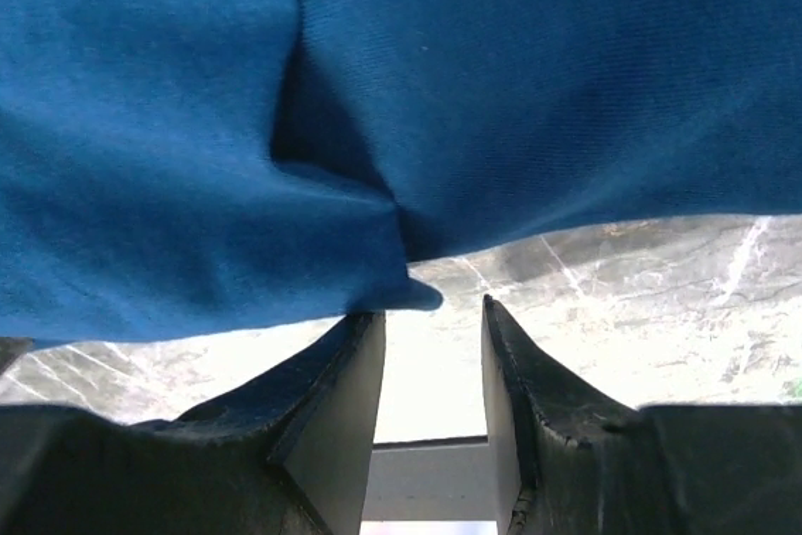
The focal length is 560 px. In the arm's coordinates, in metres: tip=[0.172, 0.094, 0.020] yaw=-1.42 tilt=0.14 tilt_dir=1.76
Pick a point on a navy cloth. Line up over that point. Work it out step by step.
Navy cloth: at (256, 108)
Spot straight below the gripper: (438, 276)
Offset right in the picture ≈ -0.026 m
Offset up in the picture ≈ 0.070 m
Picture right, in the arm's axes = (cos(yaw), sin(yaw)) = (cos(-1.42), sin(-1.42)) = (0.150, -0.989)
Picture up, in the arm's axes = (-sin(yaw), cos(yaw)) = (0.989, 0.150)
Move = offset right × picture right + offset up × picture up = -0.026 × (0.150, -0.989) + 0.070 × (0.989, 0.150) = (0.065, 0.036) m
New position = tip + move = (0.172, 0.094) + (0.065, 0.036) = (0.237, 0.130) m
Length of the move = √(0.065² + 0.036²) = 0.074 m
Lined up before moving (within 0.02 m)? 0.074 ≥ 0.02, so no
